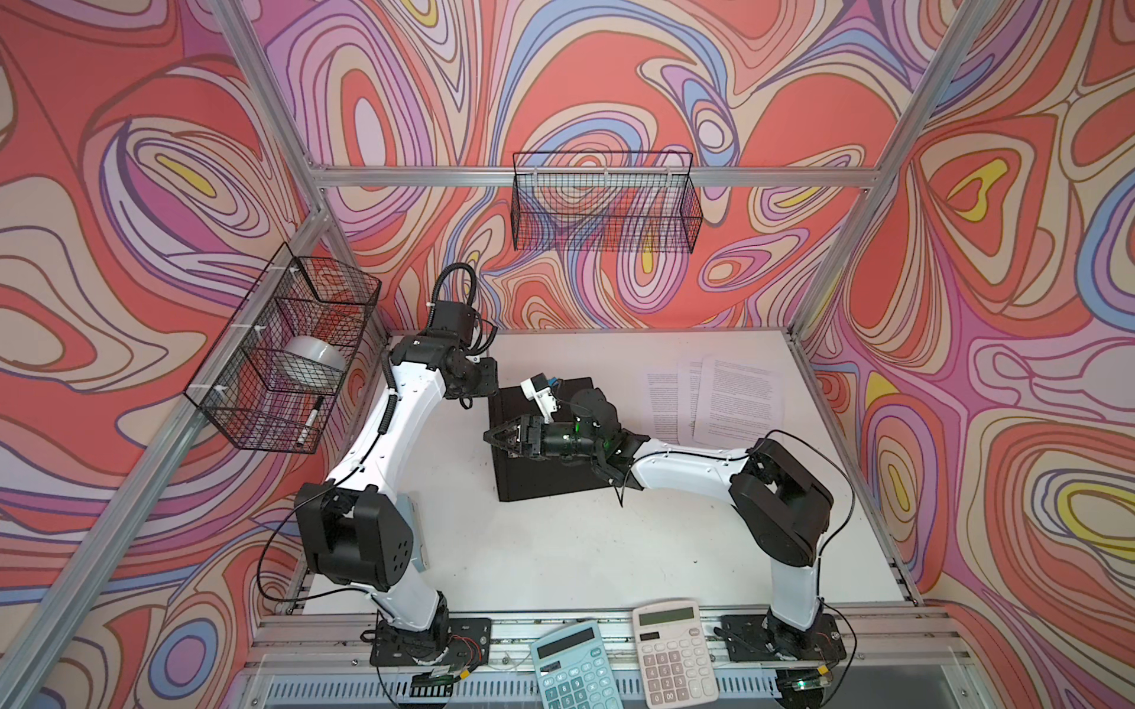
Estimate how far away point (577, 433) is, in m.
0.700
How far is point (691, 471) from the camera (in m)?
0.573
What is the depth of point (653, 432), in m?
1.024
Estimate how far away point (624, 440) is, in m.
0.715
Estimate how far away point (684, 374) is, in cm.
114.0
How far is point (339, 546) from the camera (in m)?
0.462
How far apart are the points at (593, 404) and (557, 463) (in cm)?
13.6
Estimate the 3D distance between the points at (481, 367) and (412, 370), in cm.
20.9
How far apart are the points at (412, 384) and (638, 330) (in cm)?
85.2
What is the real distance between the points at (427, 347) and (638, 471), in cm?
34.9
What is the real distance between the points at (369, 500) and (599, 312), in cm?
90.9
